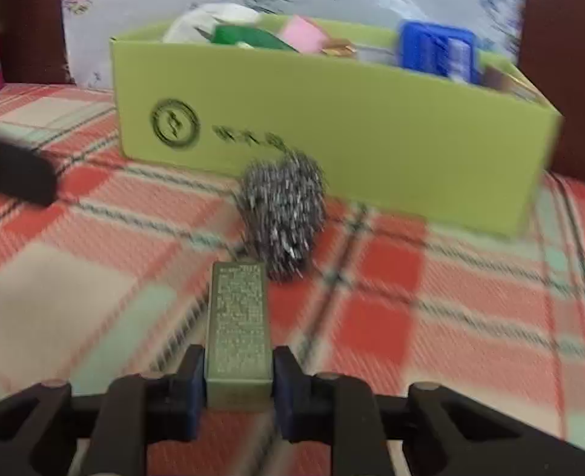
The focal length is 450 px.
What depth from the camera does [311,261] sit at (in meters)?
0.23

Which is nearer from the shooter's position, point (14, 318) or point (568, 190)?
point (14, 318)

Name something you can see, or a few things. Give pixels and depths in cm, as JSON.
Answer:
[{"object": "narrow olive-green printed box", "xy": [238, 327], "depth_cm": 12.8}]

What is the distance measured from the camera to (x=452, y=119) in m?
0.23

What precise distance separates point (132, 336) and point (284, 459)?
0.267 ft

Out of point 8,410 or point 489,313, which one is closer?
point 8,410

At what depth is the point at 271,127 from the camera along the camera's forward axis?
0.863 ft

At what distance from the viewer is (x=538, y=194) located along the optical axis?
1.042ft

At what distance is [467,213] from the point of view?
26.2 centimetres

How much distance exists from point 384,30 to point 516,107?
179 millimetres

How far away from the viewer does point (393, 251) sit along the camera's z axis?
9.64 inches

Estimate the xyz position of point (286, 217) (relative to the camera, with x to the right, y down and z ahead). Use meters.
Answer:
(-0.003, -0.009, 0.207)

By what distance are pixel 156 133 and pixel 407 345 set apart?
0.21 meters

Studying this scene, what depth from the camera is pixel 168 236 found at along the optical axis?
0.23 metres

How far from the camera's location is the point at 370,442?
0.07 m

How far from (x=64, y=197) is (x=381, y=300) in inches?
7.89

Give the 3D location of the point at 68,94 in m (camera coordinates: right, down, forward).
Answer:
(-0.241, -0.160, 0.433)

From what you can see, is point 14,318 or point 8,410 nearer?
point 8,410
